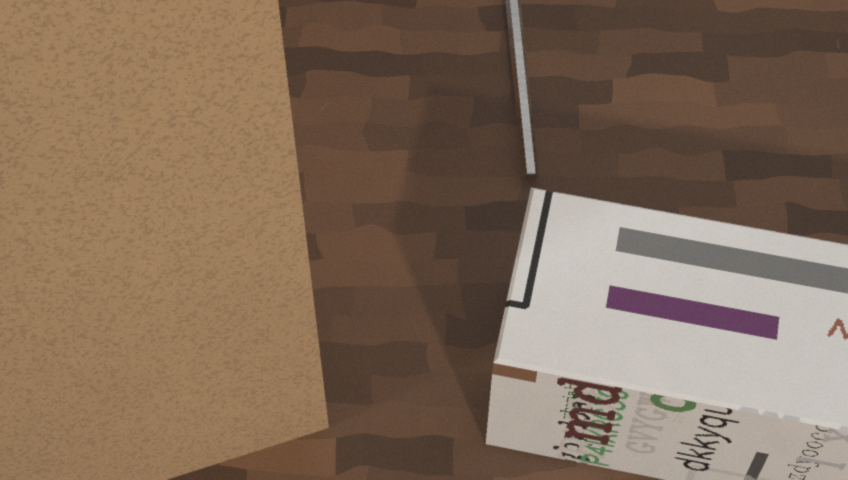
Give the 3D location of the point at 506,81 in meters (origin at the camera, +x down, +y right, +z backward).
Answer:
(-0.042, 0.022, -0.395)

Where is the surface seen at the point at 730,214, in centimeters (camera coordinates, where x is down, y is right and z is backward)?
(-0.6, 7.6, -37.3)

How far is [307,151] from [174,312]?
0.367 feet

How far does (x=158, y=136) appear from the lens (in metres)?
0.234

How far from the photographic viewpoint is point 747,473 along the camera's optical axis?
323 mm

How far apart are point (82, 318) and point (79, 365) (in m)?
0.016

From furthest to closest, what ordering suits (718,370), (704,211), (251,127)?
(704,211) → (718,370) → (251,127)

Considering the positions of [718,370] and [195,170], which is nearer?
[195,170]

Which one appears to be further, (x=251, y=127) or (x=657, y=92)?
(x=657, y=92)

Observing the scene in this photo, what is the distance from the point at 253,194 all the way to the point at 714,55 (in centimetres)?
18.4

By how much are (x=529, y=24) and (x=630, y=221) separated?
100 millimetres

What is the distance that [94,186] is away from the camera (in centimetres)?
23.8

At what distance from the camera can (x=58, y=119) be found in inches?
8.75

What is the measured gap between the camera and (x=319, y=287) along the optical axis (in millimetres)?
361

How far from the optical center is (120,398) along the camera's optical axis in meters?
0.298

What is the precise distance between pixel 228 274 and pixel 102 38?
0.072 metres

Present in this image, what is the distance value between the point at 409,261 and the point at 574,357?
0.072 m

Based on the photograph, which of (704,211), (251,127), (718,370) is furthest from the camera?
(704,211)

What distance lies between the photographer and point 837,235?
370mm

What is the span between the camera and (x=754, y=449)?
31.3 cm

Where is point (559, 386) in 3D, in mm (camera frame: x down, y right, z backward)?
(30, 28, -308)

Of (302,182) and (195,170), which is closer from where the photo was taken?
(195,170)

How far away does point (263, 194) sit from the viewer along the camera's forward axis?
10.10 inches
